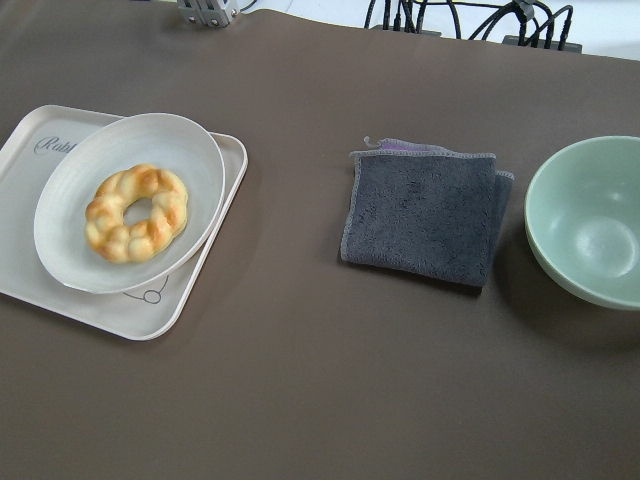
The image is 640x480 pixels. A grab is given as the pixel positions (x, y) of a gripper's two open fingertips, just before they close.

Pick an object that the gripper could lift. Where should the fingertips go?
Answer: [[126, 160], [143, 110]]

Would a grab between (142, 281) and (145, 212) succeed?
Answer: Yes

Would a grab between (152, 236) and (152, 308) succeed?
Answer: No

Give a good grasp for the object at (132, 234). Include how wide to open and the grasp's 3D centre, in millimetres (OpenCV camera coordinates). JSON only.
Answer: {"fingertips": [[135, 211], [207, 208]], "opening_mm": 75, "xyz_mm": [-145, -28, 447]}

